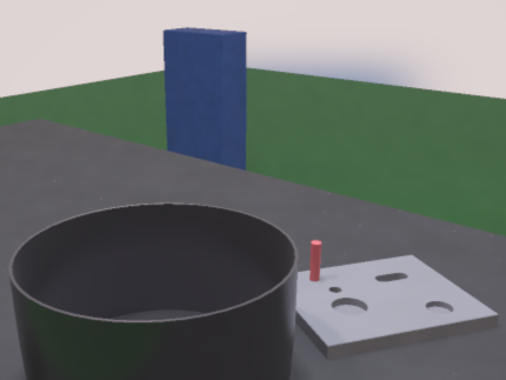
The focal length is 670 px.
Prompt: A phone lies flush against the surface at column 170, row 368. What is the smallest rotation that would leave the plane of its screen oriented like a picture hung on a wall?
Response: 1 deg

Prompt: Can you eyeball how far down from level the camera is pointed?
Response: 19 deg

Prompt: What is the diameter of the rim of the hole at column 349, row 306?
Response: 0.028 meters

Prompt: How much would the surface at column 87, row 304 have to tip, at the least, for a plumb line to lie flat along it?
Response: 3 deg

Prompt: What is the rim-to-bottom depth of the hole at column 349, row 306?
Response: 0.006 meters

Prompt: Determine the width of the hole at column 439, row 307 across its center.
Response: 0.020 meters

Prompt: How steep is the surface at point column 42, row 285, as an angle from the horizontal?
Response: 89 deg

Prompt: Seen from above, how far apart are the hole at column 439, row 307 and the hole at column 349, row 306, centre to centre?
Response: 0.068 meters

